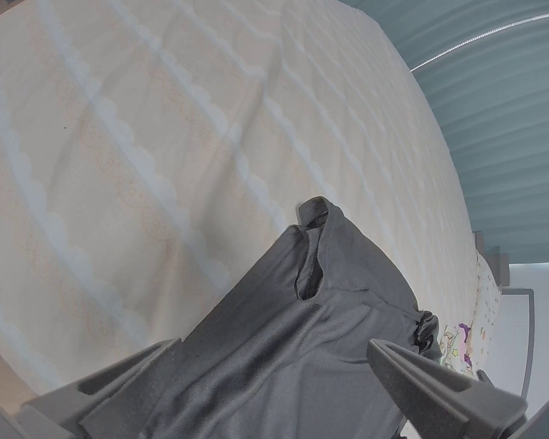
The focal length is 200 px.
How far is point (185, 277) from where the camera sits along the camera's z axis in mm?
132

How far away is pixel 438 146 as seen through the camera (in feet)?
2.216

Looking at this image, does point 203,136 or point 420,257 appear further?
point 420,257

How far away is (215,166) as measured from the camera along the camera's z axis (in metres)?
0.159

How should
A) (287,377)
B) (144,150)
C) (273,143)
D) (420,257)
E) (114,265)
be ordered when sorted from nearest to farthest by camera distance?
(114,265), (144,150), (287,377), (273,143), (420,257)

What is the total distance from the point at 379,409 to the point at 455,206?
2.767 ft

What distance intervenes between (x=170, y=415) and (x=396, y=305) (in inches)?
12.26

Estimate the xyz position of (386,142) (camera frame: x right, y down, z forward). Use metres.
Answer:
(0.208, -0.148, 0.345)

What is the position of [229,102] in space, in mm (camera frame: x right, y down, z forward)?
(-42, -113, 179)

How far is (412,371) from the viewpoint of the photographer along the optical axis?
2.02 inches

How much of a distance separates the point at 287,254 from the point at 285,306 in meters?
0.046

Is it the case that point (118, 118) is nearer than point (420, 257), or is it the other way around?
point (118, 118)

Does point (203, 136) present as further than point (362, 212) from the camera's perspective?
No

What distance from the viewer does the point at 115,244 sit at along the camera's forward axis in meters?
0.111

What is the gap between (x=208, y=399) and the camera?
0.112 meters

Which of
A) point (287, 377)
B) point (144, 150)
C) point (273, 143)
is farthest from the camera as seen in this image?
point (273, 143)

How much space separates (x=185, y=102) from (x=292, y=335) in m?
0.225

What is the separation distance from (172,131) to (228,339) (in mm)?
167

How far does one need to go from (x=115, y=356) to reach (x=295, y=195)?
0.662 feet

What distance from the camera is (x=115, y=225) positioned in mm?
114

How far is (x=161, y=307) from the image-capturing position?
0.390 feet

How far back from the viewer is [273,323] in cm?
15.5

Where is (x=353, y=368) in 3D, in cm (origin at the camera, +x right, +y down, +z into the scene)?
(9.9, 18.0, 19.8)
